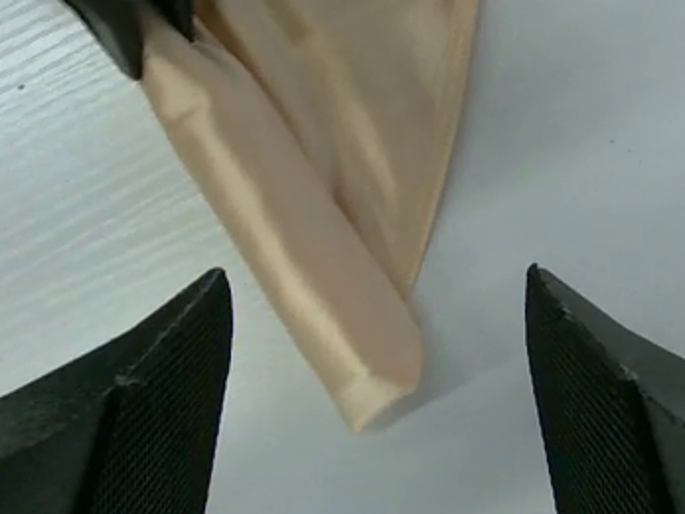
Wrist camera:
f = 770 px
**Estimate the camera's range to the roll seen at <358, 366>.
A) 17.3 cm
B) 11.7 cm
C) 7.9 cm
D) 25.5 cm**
D

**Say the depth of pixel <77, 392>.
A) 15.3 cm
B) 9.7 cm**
B

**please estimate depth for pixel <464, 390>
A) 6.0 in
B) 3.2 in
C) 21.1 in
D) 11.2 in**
D

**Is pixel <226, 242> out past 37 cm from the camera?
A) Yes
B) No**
B

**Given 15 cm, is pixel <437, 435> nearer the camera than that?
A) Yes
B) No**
B

